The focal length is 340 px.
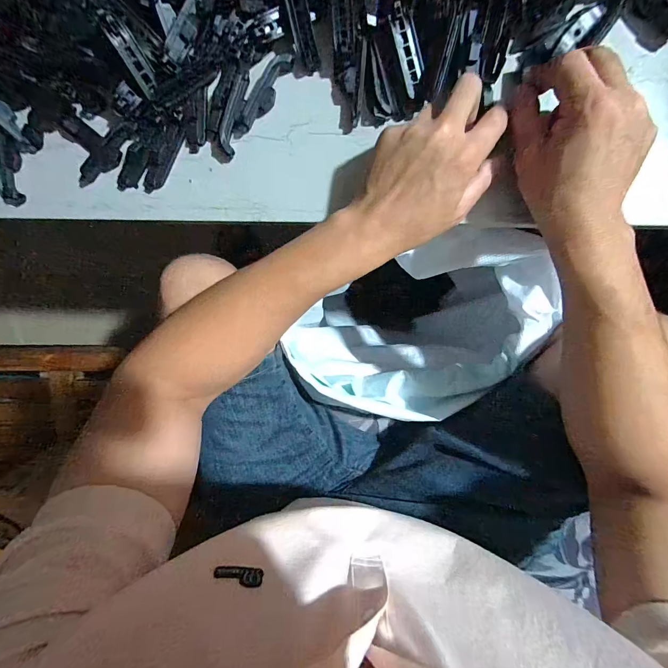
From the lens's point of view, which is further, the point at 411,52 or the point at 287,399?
the point at 287,399

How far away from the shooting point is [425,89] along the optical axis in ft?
0.951

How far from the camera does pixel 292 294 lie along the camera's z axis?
0.931 ft

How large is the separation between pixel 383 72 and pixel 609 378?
0.322 meters

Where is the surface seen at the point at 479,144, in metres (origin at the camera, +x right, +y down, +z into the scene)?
(0.108, -0.140, 0.250)

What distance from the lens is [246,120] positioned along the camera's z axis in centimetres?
31.3

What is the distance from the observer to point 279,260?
0.294m

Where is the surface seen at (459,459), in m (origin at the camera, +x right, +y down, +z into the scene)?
(0.155, 0.155, 0.424)

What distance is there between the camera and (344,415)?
1.696ft

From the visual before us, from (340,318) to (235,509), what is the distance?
446 millimetres

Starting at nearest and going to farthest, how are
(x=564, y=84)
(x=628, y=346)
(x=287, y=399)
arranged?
(x=564, y=84) → (x=628, y=346) → (x=287, y=399)

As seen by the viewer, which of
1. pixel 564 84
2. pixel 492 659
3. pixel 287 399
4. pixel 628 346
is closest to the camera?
pixel 492 659

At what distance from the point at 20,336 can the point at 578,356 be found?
131.6 cm

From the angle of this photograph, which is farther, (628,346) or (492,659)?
(628,346)

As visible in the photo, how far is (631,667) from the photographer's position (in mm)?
193

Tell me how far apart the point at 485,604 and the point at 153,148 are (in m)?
0.465

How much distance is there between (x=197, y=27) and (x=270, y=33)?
6.3 centimetres

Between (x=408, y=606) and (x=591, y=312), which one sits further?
(x=591, y=312)

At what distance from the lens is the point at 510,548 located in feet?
1.242

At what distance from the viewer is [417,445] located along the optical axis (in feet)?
1.510

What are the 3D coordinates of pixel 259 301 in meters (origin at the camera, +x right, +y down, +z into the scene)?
(-0.062, -0.027, 0.283)

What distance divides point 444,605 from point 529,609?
0.177ft

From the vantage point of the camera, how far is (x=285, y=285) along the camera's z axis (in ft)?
0.923
